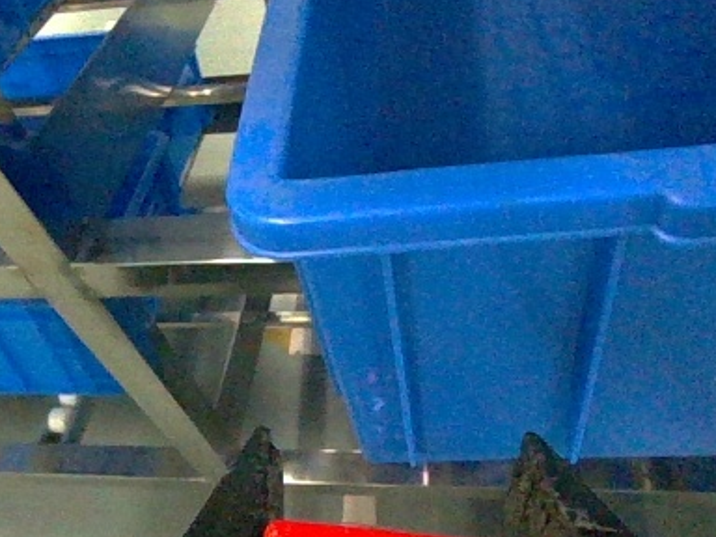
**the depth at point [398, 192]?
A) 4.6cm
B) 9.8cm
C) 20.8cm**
C

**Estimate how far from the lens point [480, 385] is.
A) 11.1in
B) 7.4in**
A

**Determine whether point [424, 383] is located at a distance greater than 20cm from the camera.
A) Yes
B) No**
A

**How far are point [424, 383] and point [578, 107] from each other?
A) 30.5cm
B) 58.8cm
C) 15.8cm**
A

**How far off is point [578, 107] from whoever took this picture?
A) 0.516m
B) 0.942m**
A

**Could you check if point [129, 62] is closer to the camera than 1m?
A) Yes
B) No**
A

